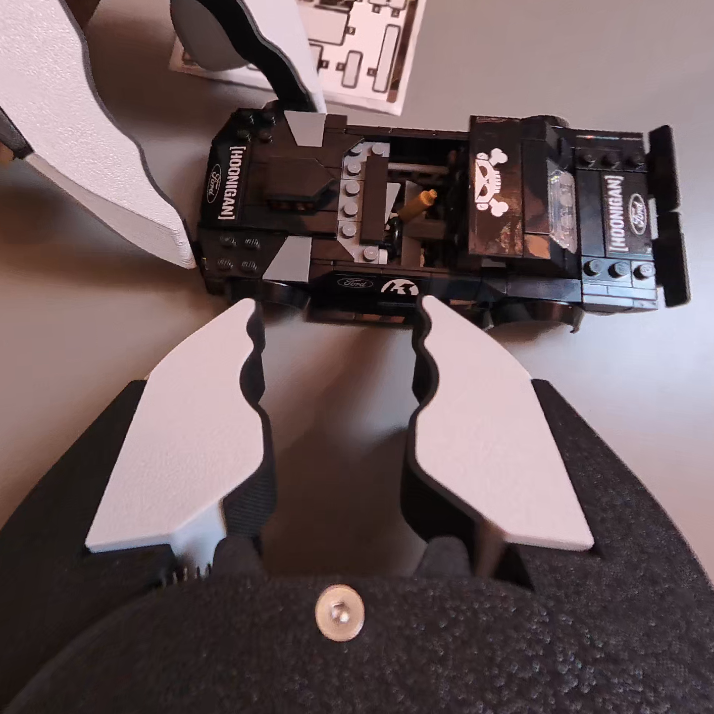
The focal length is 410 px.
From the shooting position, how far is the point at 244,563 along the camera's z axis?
0.194ft

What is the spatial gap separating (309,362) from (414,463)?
0.087m

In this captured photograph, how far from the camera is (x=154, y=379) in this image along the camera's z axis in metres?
0.090

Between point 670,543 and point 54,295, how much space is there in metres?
0.198

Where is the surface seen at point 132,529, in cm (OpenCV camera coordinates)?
(-3.5, 2.6, 6.3)

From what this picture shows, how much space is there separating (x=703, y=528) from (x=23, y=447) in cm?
24.3

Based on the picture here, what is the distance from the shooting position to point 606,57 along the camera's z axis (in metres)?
0.177

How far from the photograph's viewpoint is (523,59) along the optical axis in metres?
0.176

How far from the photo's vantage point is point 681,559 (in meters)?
0.063

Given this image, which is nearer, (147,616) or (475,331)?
(147,616)

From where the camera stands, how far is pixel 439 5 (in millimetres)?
179

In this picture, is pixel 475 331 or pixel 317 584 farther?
pixel 475 331

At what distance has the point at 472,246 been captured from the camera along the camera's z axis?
0.120 meters

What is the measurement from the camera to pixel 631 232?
0.135m

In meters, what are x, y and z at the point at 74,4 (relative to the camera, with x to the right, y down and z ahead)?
(-0.101, -0.125, 0.130)

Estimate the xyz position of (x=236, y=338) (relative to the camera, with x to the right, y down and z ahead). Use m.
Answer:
(-0.032, -0.006, 0.105)

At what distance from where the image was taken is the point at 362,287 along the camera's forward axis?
139 millimetres

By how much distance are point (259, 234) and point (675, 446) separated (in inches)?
6.52

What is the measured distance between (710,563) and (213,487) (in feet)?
0.558
